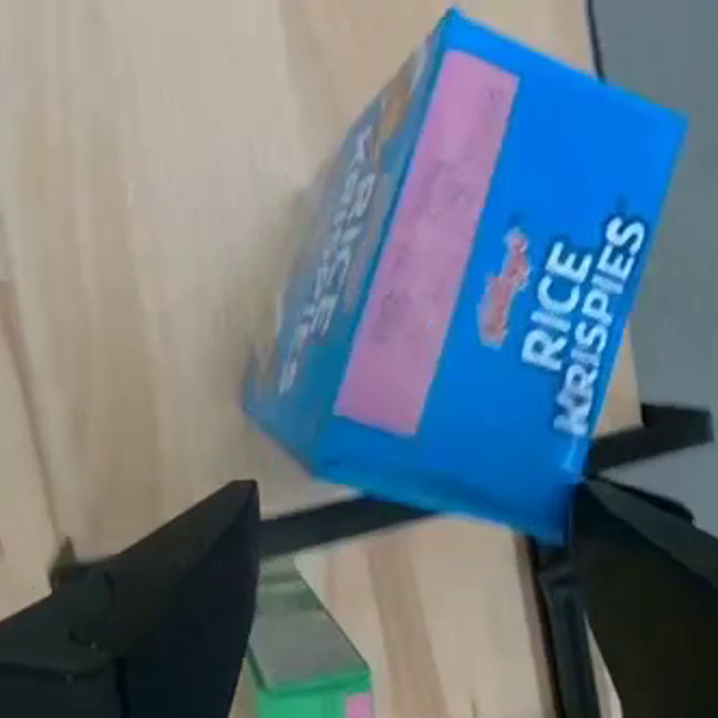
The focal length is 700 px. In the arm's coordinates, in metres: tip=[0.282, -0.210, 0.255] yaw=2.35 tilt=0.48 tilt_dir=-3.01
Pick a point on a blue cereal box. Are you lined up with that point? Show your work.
Blue cereal box: at (429, 377)
Going straight down, the gripper lands at: (422, 512)
Error right in the image ≈ -0.002 m
Error up in the image ≈ 0.021 m
Image right, in the arm's axes = (cos(yaw), sin(yaw)) = (cos(2.35), sin(2.35)) = (-0.703, 0.711)
Image up, in the arm's axes = (-sin(yaw), cos(yaw)) = (-0.711, -0.703)
Move = error right × image right + error up × image up = -0.002 × (-0.703, 0.711) + 0.021 × (-0.711, -0.703) = (-0.014, -0.016) m
New position = tip + move = (0.282, -0.210) + (-0.014, -0.016) = (0.268, -0.226) m
Length of the move = √((-0.014)² + (-0.016)²) = 0.021 m
Lined up (within 0.02 m)? 0.021 ≥ 0.02, so no
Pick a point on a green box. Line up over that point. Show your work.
Green box: at (310, 671)
Going straight down, the gripper lands at: (422, 512)
Error right in the image ≈ 0.019 m (as if seen from straight overhead; perspective puts the point's pixel left of the landing spot)
Error up in the image ≈ -0.082 m
Image right, in the arm's axes = (cos(yaw), sin(yaw)) = (cos(2.35), sin(2.35)) = (-0.703, 0.711)
Image up, in the arm's axes = (-sin(yaw), cos(yaw)) = (-0.711, -0.703)
Move = error right × image right + error up × image up = 0.019 × (-0.703, 0.711) + (-0.082) × (-0.711, -0.703) = (0.045, 0.071) m
New position = tip + move = (0.282, -0.210) + (0.045, 0.071) = (0.327, -0.139) m
Length of the move = √(0.045² + 0.071²) = 0.084 m
Already lined up (within 0.02 m)? 0.084 ≥ 0.02, so no
